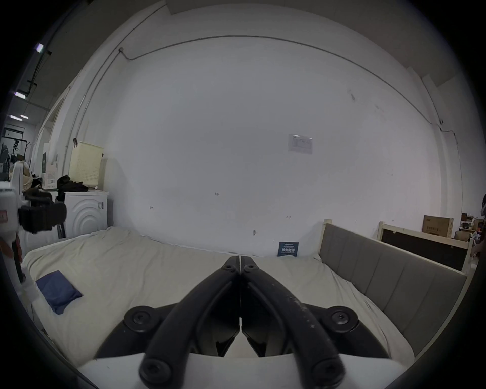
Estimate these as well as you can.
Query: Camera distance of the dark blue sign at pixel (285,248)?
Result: The dark blue sign at pixel (285,248) lies at roughly 115.1 centimetres from the camera.
